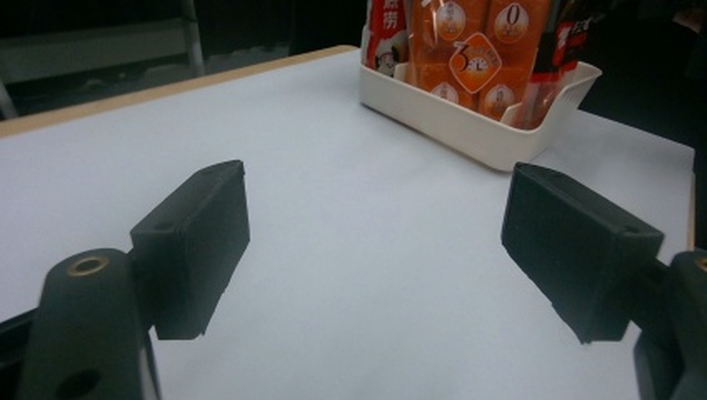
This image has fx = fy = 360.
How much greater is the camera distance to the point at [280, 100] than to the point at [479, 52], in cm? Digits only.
6.1
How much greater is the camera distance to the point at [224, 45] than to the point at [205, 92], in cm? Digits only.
193.3
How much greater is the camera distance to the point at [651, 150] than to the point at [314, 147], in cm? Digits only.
8.5
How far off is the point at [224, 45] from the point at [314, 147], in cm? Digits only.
237.2
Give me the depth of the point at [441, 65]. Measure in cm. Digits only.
38.4
